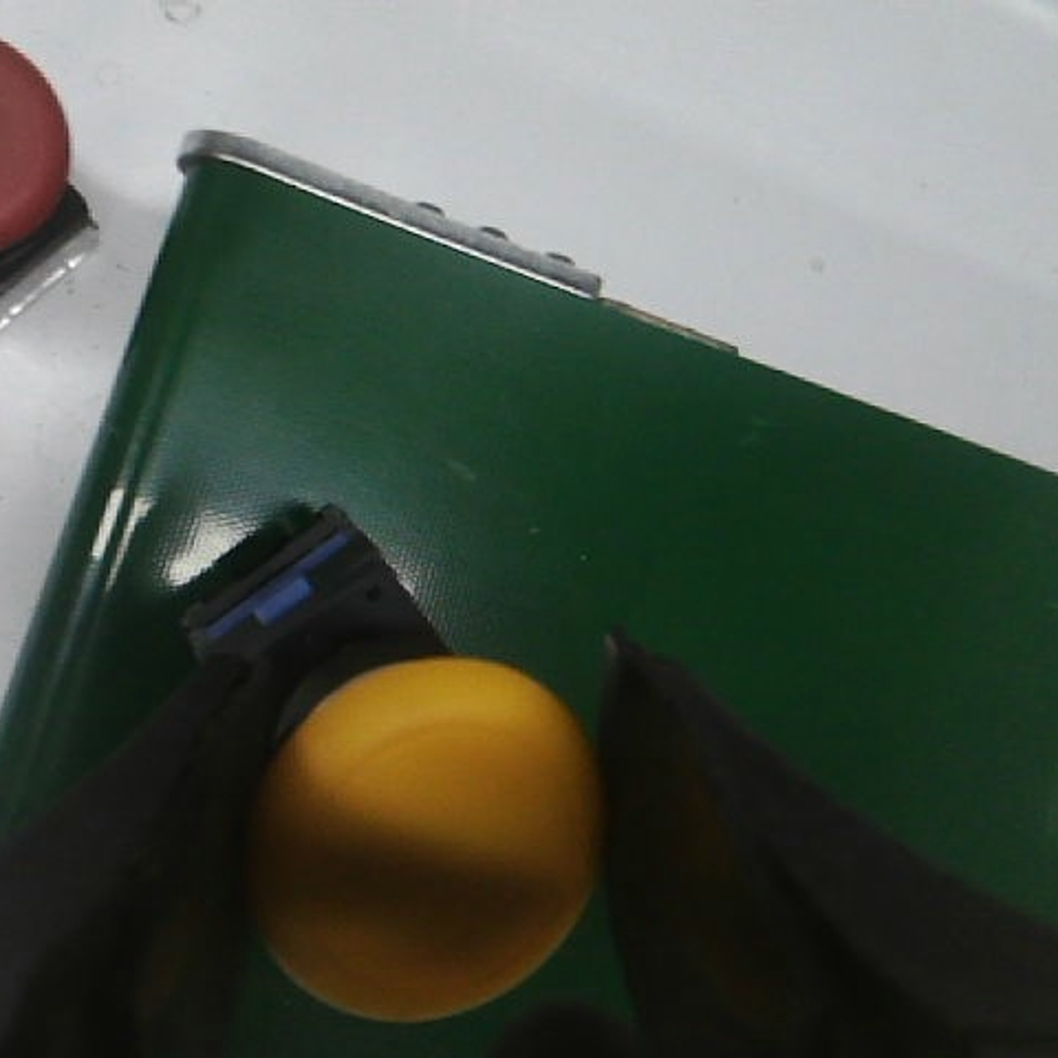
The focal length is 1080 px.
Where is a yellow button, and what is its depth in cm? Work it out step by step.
Location: (426, 816)
Endpoints: (252, 838), (598, 838)
Size in the image = 598 - 252 = 346 px
Actual size ≈ 3.7 cm
Distance from the camera = focal length × actual size / size in the image = 1080 × 3.7 / 346 = 11.5 cm
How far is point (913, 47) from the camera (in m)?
0.32
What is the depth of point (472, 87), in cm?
28.0
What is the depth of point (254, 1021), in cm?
18.6
